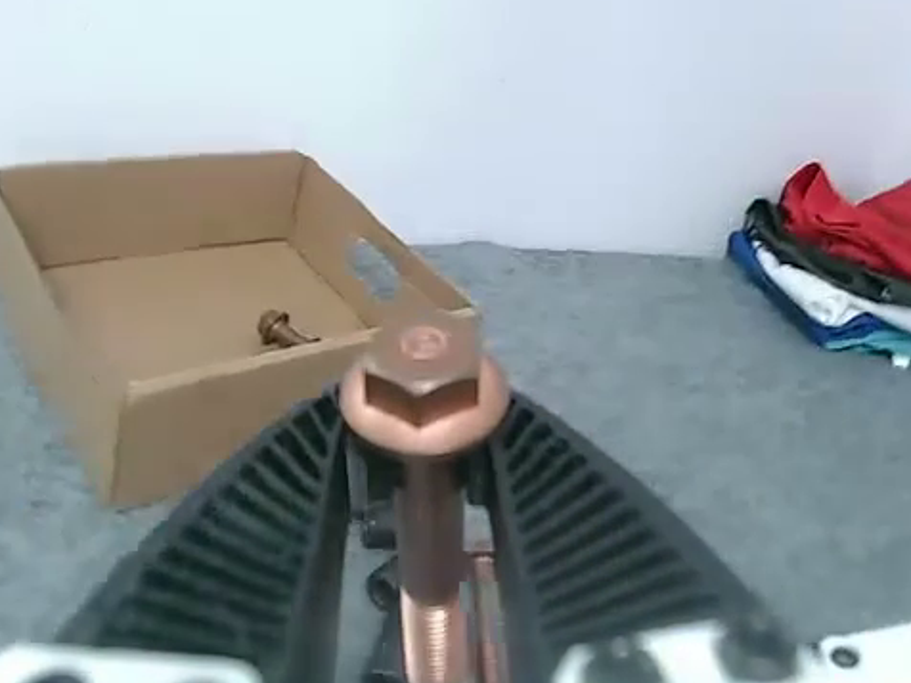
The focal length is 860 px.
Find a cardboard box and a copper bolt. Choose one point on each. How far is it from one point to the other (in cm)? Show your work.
Cardboard box: at (180, 418), depth: about 35.1 cm
Copper bolt: at (423, 513), depth: about 12.0 cm
Offset across the image: about 11.6 cm
Depth offset = 35.1 - 12.0 = 23.1 cm
Distance = sqrt(offset across the image^2 + depth offset^2) = sqrt(11.6^2 + 23.1^2) = 25.8 cm
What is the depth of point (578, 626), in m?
0.079
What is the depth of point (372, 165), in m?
0.608
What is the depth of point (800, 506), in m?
0.505
